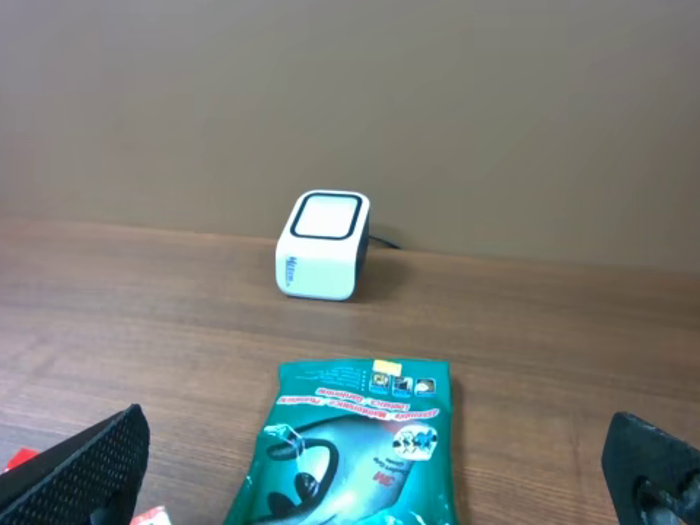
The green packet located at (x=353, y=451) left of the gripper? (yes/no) yes
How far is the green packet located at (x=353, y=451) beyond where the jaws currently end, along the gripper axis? 15 cm
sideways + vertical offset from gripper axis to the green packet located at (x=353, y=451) 2 cm left, 17 cm down
